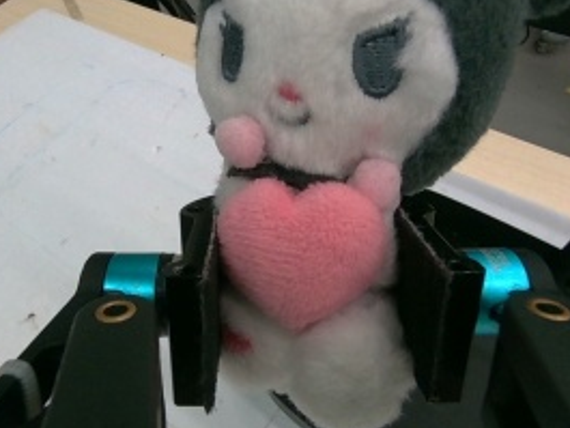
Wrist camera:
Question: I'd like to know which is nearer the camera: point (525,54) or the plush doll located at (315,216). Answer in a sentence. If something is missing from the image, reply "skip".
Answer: Looking at point (525,54) and the plush doll located at (315,216), the camera sits closer to the plush doll located at (315,216).

